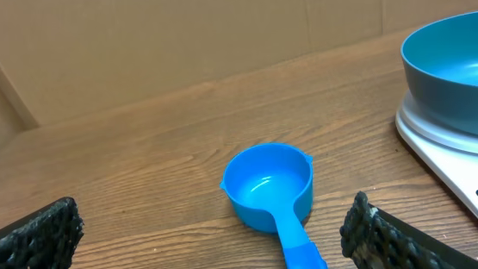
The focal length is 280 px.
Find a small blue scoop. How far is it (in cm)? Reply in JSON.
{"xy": [269, 173], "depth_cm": 31.4}
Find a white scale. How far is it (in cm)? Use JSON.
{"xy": [454, 152], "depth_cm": 25.7}
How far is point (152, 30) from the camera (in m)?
0.573
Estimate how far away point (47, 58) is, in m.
0.601
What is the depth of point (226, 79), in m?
0.604
